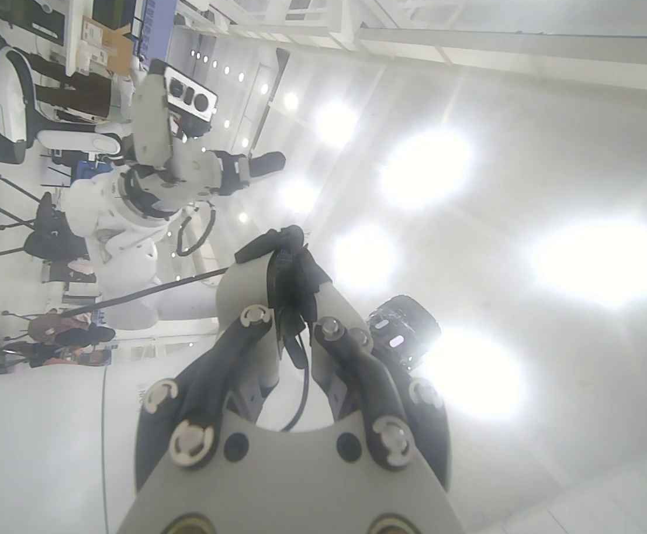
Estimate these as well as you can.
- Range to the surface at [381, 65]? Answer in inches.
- 167.5 in.
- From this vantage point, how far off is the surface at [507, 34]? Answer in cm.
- 314.2 cm.
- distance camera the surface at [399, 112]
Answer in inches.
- 161.0 in.
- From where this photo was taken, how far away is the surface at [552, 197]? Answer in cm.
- 306.2 cm.
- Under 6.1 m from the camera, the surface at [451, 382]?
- Yes.
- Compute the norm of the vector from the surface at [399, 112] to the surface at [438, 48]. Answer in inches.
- 32.6 in.
